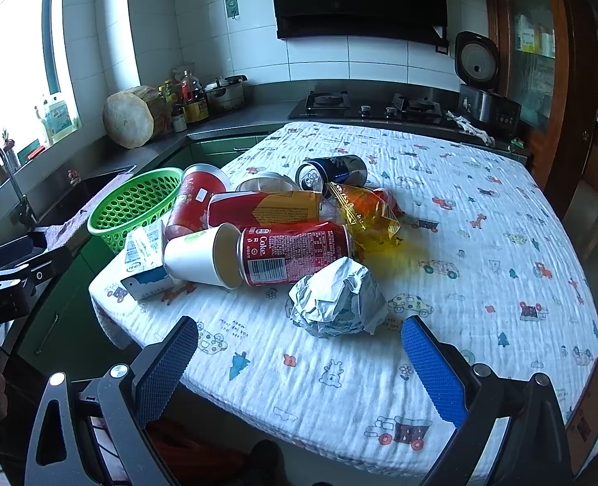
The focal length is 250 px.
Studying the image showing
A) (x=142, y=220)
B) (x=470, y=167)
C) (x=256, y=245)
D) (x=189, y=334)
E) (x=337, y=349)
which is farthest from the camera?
(x=470, y=167)

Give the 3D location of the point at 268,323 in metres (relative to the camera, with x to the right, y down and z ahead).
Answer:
(-0.031, 0.083, 0.249)

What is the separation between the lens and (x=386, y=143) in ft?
2.002

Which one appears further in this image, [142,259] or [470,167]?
[470,167]

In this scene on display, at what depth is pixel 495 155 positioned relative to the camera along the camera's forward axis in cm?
56.2

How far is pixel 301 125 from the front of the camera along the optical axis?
772 millimetres

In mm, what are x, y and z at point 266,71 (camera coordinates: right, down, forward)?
(-181, -976, 1189)

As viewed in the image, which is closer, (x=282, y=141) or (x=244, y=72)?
(x=282, y=141)

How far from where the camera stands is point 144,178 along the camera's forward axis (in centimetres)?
58.8

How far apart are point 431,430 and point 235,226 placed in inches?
11.76

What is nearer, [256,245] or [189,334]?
[189,334]

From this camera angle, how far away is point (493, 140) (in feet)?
2.433

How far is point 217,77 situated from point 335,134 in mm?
1043

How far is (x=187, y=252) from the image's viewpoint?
25.9 cm

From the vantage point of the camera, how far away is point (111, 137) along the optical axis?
95.7cm

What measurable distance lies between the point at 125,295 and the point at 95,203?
1.598ft

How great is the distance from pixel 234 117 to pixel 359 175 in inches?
36.78

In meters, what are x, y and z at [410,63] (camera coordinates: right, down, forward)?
(0.614, -0.988, 1.026)

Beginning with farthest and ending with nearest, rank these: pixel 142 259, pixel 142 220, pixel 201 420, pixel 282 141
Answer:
pixel 201 420, pixel 282 141, pixel 142 220, pixel 142 259

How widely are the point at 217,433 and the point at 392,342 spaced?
91.4 cm

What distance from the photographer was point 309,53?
109.2cm

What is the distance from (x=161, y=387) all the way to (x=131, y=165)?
95.1 cm

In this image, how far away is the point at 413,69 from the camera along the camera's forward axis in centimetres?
104.6
